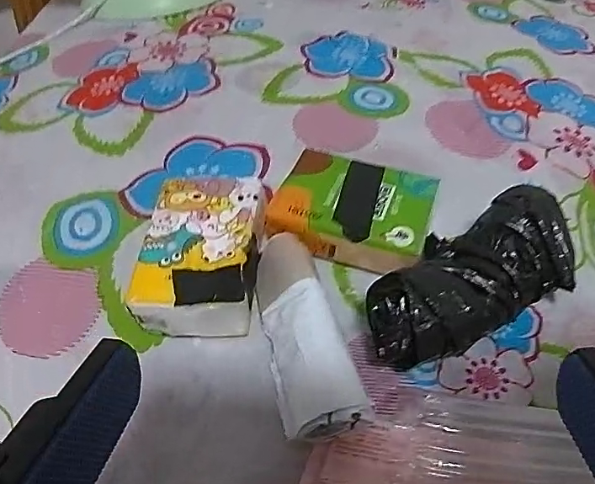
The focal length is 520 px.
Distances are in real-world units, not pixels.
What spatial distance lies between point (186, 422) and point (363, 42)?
1.086 ft

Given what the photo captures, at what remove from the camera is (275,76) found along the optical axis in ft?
1.21

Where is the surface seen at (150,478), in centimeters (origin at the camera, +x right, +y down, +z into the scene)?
(-5.7, 8.9, 17.6)

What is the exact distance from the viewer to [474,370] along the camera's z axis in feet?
0.67

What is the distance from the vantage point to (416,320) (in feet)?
0.61

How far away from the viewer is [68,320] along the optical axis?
0.737 ft

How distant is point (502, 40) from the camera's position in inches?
16.49

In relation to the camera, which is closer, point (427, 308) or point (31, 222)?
point (427, 308)

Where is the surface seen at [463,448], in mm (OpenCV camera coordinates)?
(60, 78, 176)

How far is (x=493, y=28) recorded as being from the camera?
0.44 metres

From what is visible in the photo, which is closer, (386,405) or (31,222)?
(386,405)

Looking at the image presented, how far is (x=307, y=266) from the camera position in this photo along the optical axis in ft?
0.73

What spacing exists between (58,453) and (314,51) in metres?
0.37

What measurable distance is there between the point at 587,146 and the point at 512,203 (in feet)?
0.47

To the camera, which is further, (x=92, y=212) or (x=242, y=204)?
(x=92, y=212)

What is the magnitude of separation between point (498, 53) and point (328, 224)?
0.28 metres

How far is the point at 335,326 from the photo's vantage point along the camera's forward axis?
19.9 cm

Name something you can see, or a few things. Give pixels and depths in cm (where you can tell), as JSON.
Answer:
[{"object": "black bag roll", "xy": [472, 279], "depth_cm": 20.1}, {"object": "clear flat pack", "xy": [451, 460]}, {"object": "counter", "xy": [358, 48], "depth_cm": 39.8}, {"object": "white roll", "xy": [308, 351], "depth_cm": 19.2}]
